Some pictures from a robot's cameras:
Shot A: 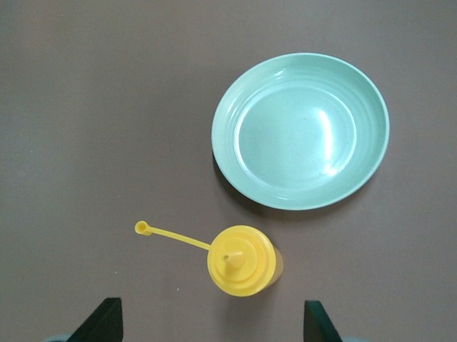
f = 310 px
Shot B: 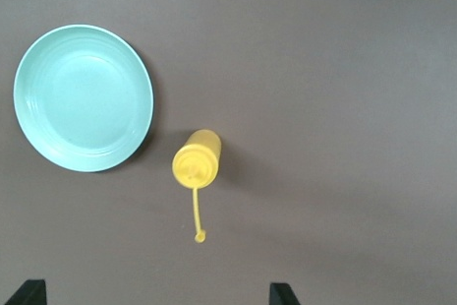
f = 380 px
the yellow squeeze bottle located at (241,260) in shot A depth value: 19.7 centimeters
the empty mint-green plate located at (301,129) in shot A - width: 20.0 centimeters
